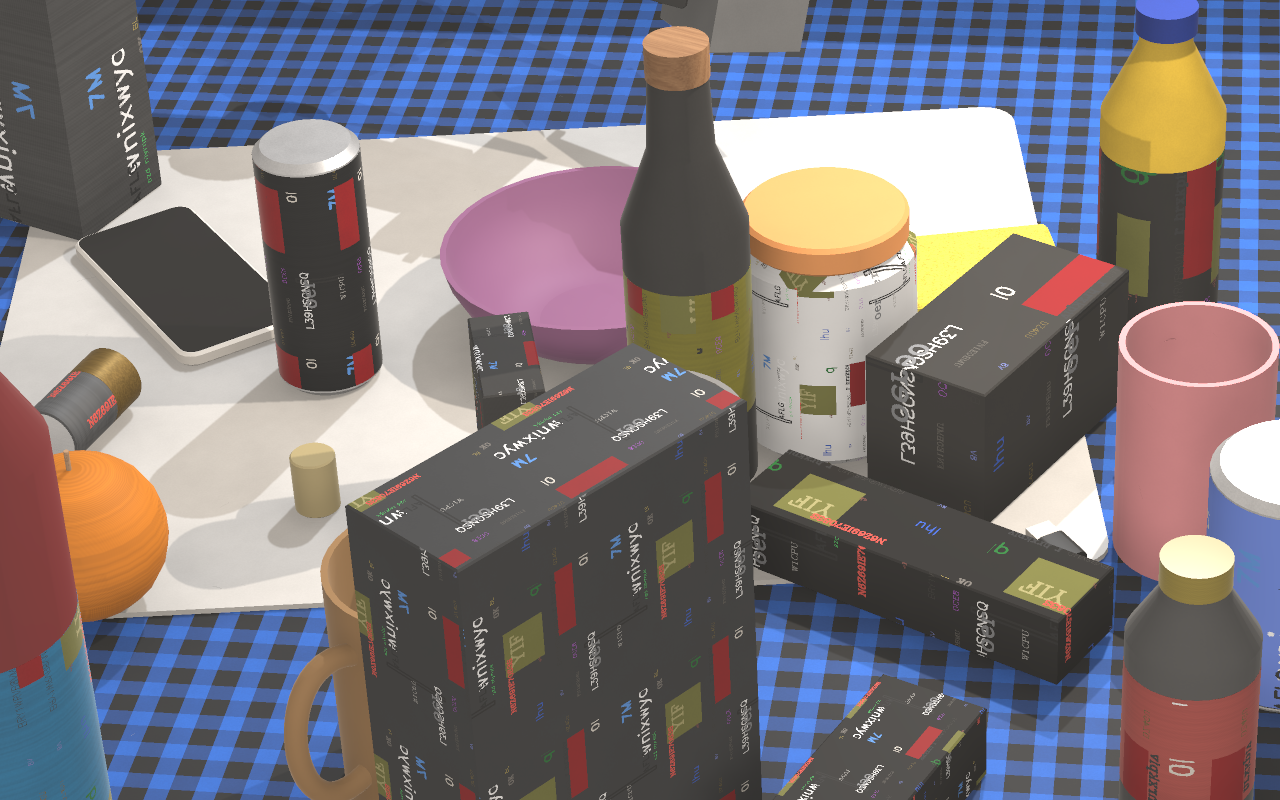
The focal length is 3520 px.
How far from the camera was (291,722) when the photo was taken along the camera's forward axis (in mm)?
1436

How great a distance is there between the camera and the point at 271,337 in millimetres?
1819

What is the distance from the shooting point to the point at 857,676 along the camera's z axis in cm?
156.7

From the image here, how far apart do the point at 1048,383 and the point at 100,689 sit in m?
0.463

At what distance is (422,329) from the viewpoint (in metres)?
1.822

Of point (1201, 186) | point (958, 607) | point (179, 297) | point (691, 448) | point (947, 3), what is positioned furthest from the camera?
point (947, 3)

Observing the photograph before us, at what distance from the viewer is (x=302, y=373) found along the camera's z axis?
69.51 inches

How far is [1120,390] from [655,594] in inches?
11.79

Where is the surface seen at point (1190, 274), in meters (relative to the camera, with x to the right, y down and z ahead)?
(0.272, -0.062, 1.737)

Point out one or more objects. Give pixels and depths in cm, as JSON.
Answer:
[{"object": "bottle", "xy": [688, 229], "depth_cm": 160.3}]

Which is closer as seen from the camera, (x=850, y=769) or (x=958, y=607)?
(x=850, y=769)

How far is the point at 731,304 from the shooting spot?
163.0cm

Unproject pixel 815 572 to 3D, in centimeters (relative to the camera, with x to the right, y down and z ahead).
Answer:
(8.0, 7.9, 161.0)

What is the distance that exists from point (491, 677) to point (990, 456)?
14.83 inches

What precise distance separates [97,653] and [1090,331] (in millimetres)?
492

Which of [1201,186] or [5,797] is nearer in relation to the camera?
[5,797]

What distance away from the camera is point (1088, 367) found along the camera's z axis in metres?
1.691

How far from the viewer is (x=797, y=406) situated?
66.15 inches
